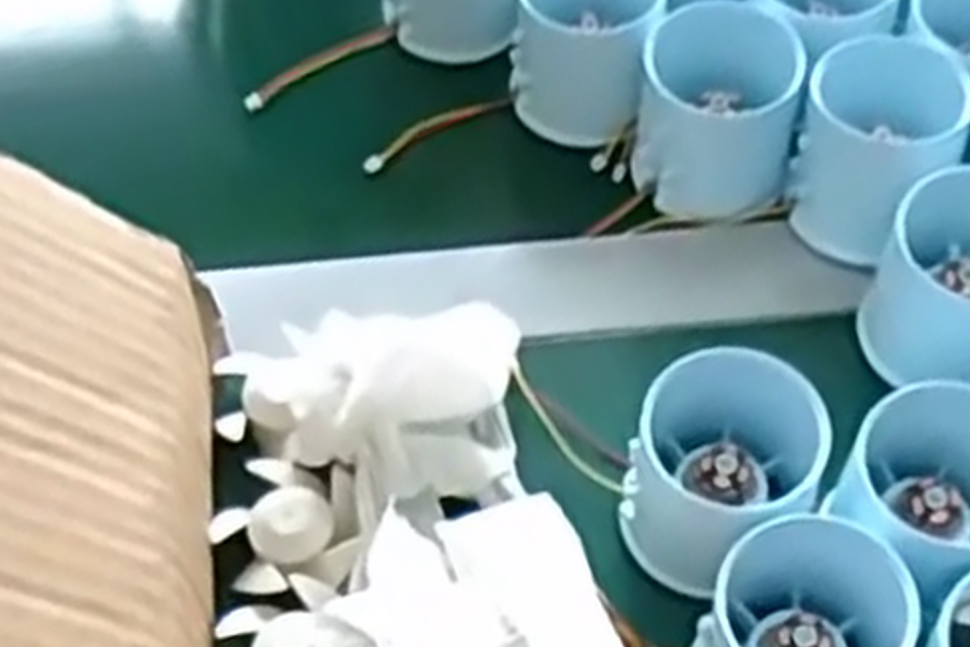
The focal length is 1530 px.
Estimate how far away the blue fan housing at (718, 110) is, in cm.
51.2
